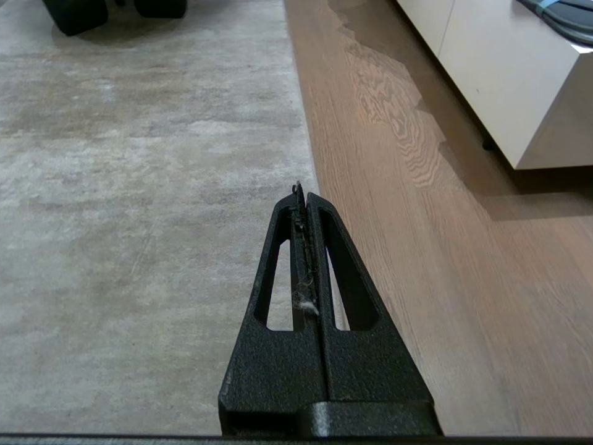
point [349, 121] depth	1321 mm
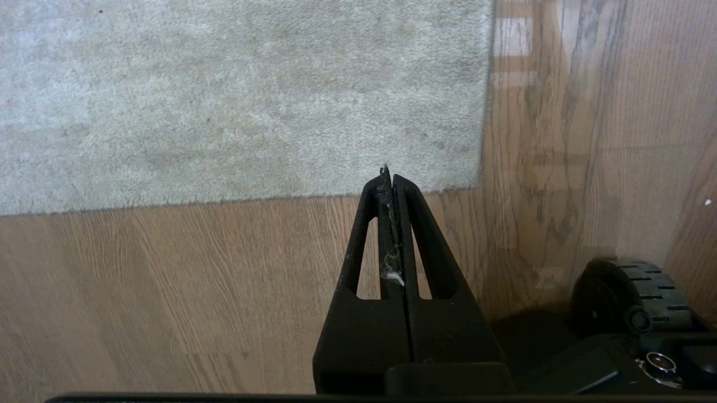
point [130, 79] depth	429 mm
